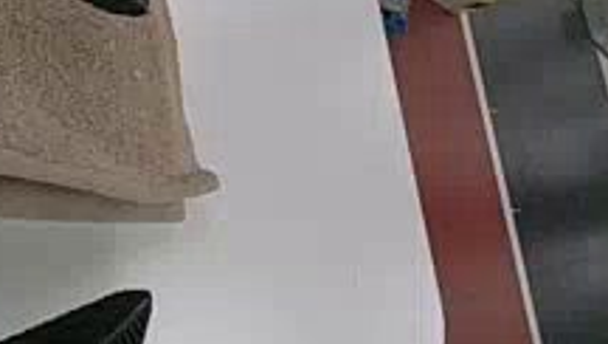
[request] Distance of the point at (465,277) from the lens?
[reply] 2.36 m.
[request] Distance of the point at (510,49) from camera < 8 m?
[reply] Yes.
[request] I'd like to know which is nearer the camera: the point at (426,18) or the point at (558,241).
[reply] The point at (426,18).
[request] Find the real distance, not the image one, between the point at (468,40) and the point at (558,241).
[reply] 1.30 m.
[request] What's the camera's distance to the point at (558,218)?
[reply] 3.52 m.
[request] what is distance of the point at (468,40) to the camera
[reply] 3.02 m.
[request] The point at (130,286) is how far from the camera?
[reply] 0.28 m.
